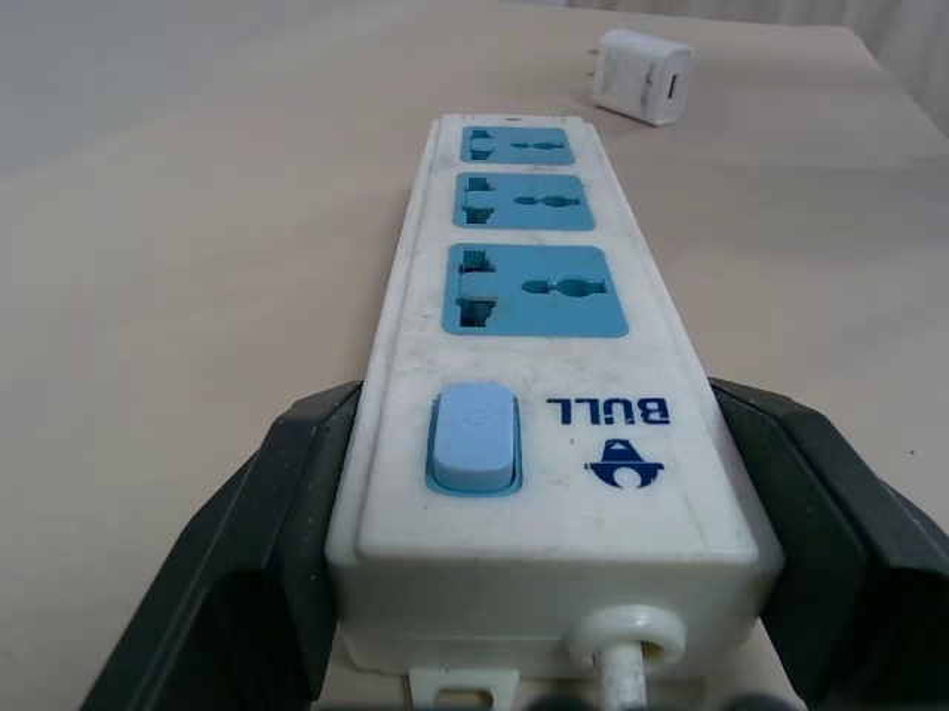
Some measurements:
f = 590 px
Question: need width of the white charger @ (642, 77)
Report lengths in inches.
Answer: 1.8

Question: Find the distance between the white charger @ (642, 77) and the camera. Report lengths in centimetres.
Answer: 27.4

